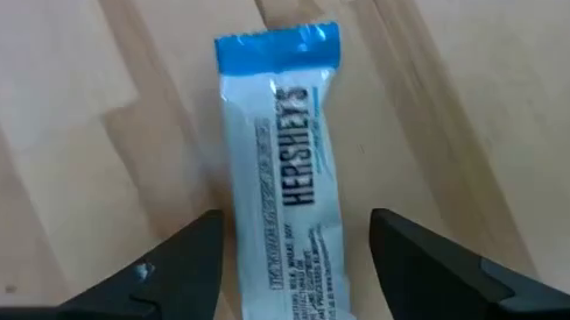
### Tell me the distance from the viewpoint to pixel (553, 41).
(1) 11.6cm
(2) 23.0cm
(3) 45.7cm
1

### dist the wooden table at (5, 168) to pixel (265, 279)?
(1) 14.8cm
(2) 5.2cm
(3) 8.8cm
3

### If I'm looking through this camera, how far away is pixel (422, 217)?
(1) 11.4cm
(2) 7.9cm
1

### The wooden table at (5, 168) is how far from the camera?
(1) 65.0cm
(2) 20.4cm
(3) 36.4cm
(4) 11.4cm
4

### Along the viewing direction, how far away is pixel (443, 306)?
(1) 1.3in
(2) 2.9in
2

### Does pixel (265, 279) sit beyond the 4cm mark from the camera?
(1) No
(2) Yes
2

